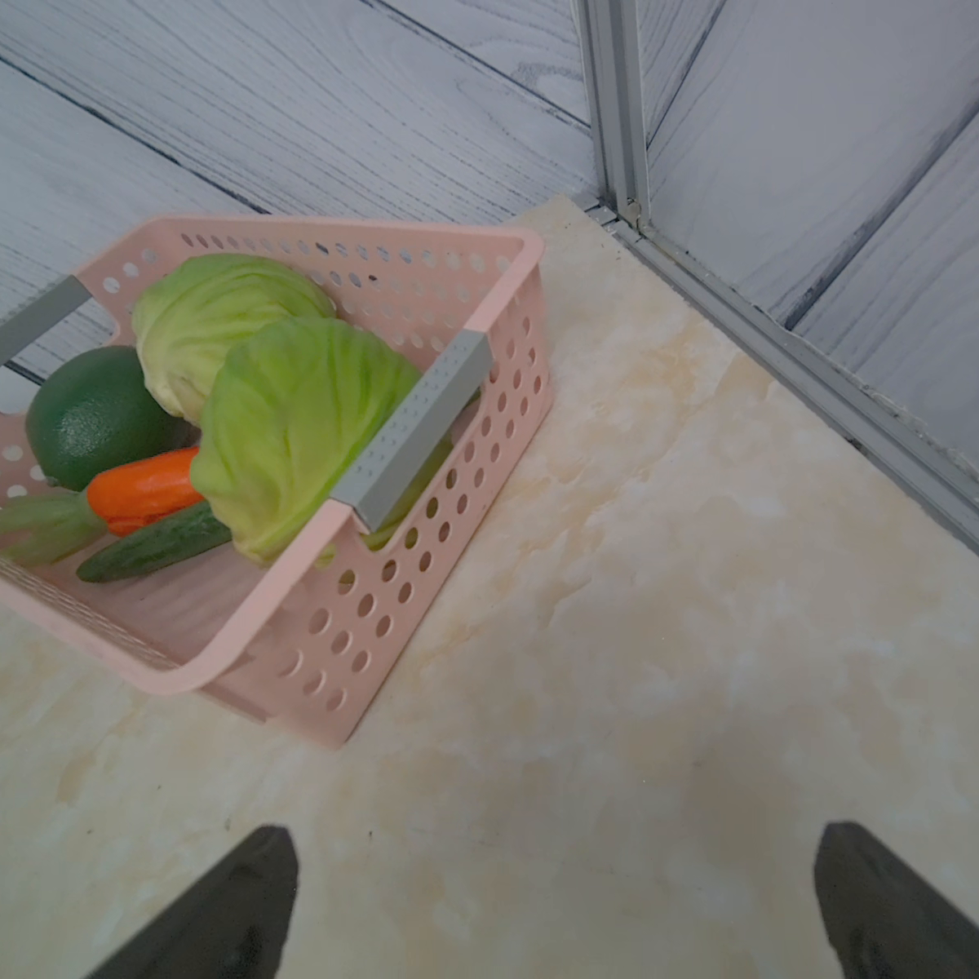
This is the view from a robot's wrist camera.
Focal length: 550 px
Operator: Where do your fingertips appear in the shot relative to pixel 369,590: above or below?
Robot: The fingertips appear below pixel 369,590 in the shot.
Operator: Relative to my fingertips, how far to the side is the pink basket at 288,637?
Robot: Approximately 77 millimeters left.
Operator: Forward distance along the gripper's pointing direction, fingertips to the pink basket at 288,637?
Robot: 61 millimeters or so.
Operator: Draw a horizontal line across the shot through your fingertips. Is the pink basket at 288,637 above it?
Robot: Yes.
